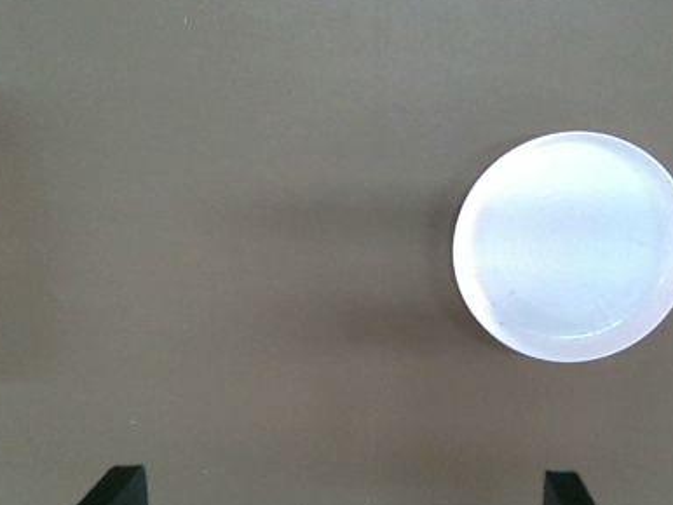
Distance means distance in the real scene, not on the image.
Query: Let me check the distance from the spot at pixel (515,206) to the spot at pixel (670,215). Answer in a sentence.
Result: It's about 12.0 centimeters.
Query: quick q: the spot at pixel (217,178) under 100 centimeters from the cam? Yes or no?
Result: yes
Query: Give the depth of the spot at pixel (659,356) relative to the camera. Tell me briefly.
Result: Approximately 53.9 centimeters.
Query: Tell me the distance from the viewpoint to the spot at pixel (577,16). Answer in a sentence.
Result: The spot at pixel (577,16) sits about 49.0 centimeters away.
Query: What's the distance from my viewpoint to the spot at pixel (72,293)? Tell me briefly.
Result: Close to 60.1 centimeters.
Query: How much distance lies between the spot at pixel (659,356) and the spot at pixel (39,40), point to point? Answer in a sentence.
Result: The distance is about 56.6 centimeters.
